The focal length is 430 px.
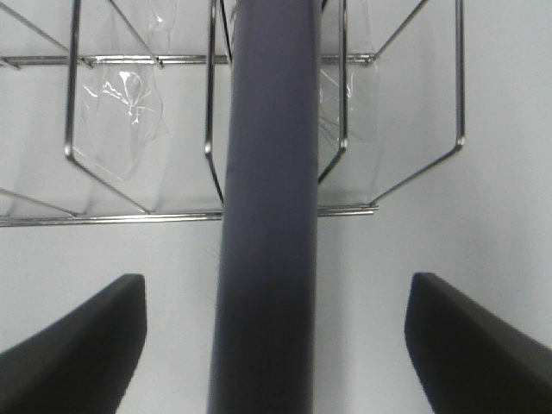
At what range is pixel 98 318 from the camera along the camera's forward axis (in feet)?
0.300

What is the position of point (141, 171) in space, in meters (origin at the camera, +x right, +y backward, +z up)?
(-0.068, -0.218, 0.011)

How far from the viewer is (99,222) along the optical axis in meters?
0.216

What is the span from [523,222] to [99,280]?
21.9 centimetres

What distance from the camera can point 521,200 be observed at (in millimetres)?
232

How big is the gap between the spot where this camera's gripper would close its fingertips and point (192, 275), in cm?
10.4

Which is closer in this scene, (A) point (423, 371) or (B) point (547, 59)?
(A) point (423, 371)

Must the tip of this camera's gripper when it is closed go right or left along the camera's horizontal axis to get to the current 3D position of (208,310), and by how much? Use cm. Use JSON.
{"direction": "left", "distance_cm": 3.4}

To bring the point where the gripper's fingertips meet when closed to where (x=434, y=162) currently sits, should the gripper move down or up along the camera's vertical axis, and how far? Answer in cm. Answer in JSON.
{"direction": "up", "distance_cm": 4.6}

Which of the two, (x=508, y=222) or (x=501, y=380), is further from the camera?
(x=508, y=222)

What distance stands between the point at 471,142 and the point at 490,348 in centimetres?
17.4

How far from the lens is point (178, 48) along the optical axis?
0.225m

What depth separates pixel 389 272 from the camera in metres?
0.223

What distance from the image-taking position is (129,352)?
10.8cm

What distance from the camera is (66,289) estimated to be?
21.1 cm

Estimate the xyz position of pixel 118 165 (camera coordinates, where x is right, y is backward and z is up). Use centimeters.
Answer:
(-8.0, -21.9, 1.4)

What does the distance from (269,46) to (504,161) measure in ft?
0.553

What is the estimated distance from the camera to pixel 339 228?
22.4cm

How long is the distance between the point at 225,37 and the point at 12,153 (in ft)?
0.397

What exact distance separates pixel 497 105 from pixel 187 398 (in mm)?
220

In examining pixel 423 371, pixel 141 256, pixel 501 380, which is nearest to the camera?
pixel 501 380

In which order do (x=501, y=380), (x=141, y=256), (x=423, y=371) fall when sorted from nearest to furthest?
(x=501, y=380) < (x=423, y=371) < (x=141, y=256)

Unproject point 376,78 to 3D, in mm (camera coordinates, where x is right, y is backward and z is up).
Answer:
(54, -233, 61)

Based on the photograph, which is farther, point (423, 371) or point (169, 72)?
point (169, 72)

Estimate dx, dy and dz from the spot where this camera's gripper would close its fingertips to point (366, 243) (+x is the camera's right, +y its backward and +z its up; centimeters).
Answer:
(4.7, -10.4, 0.5)

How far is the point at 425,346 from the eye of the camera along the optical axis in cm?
11.0
